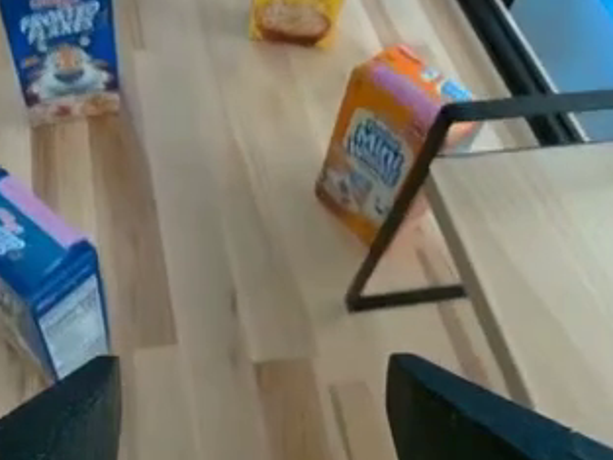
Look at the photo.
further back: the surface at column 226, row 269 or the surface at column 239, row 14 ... surface at column 239, row 14
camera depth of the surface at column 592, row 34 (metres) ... 2.180
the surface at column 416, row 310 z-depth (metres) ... 0.448
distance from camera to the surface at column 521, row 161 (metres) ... 0.332
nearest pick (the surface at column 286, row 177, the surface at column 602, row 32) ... surface at column 286, row 177
